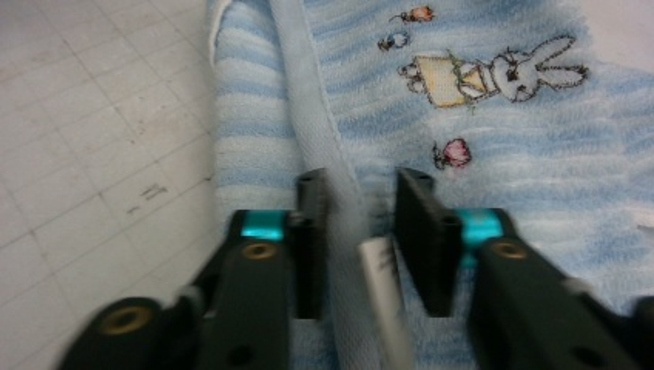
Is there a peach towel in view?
No
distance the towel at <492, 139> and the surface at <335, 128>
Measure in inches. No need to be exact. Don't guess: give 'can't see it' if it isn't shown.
2
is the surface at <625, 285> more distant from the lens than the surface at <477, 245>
Yes
